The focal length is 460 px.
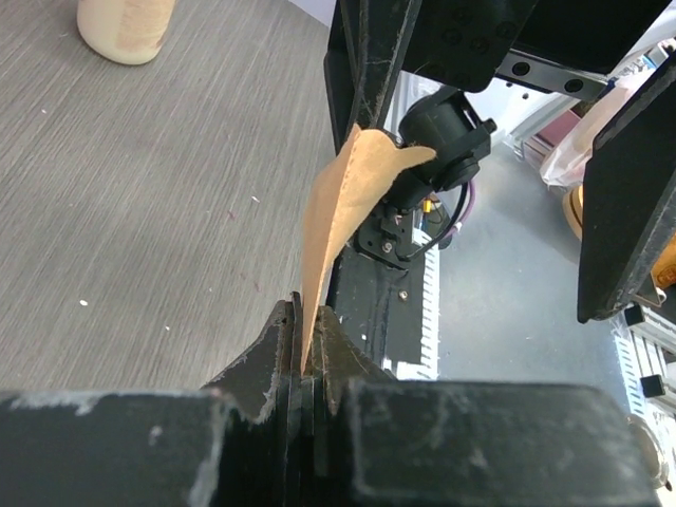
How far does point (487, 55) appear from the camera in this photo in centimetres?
15.8

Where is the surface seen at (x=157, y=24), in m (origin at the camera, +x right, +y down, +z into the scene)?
(-0.166, -0.211, 0.410)

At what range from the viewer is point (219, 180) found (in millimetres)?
434

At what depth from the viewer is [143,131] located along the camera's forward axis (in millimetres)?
412

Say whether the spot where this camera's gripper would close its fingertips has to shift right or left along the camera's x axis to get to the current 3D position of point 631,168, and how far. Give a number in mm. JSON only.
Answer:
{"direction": "right", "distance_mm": 95}

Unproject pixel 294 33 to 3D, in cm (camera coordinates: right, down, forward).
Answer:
(-5.9, -29.5, 60.8)

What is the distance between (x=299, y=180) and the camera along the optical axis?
1.611ft

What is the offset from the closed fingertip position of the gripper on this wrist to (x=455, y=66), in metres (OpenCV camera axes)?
(0.053, -0.085, 0.015)

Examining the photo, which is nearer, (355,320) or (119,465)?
(119,465)

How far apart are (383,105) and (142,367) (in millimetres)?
283

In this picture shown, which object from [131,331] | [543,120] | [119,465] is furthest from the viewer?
[543,120]

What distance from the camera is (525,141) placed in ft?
2.68

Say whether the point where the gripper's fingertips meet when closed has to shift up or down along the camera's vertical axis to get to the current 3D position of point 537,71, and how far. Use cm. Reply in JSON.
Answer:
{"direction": "up", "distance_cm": 8.4}

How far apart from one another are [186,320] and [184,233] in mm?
78

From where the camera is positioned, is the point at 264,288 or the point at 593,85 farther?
the point at 264,288

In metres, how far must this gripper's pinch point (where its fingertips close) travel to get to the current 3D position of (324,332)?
0.04

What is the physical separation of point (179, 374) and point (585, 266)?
28.7 centimetres

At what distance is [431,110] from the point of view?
1.435 feet

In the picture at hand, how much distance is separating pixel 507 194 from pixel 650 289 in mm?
317

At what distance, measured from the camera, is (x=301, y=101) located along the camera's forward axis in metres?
0.55

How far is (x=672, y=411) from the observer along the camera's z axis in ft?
2.22

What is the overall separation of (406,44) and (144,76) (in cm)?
40.6

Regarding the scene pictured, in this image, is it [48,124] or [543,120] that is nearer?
[48,124]

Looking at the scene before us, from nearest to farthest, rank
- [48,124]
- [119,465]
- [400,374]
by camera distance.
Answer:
[119,465] < [48,124] < [400,374]

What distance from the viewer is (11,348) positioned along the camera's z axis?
283mm

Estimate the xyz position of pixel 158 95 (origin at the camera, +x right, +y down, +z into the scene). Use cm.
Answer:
(-17.6, -15.5, 43.9)

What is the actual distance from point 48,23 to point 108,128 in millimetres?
122
